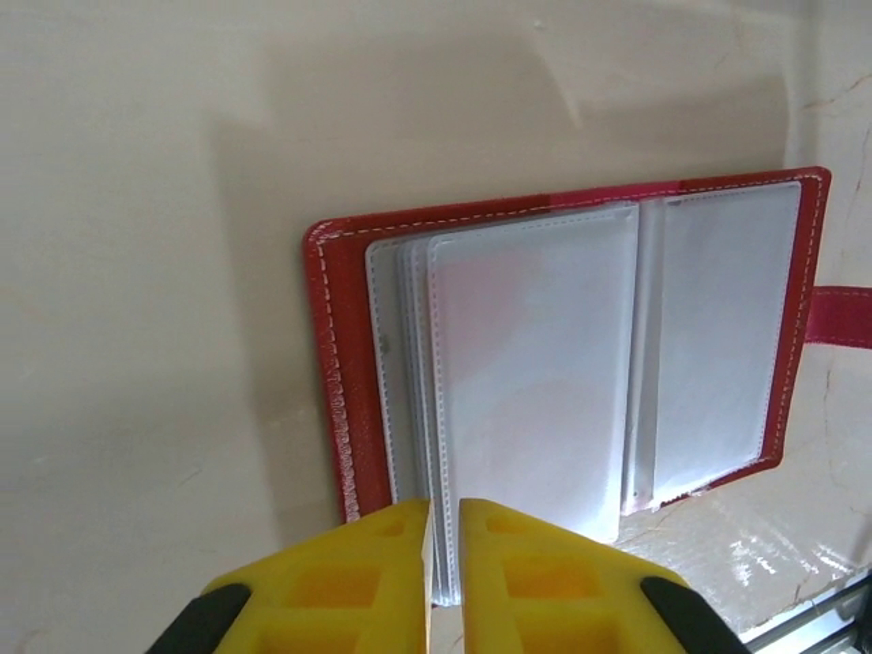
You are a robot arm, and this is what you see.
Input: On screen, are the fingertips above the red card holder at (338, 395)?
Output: no
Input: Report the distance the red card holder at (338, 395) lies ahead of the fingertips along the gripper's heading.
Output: approximately 0.026 metres
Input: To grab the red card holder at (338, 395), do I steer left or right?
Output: left
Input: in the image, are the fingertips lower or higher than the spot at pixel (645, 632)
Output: higher
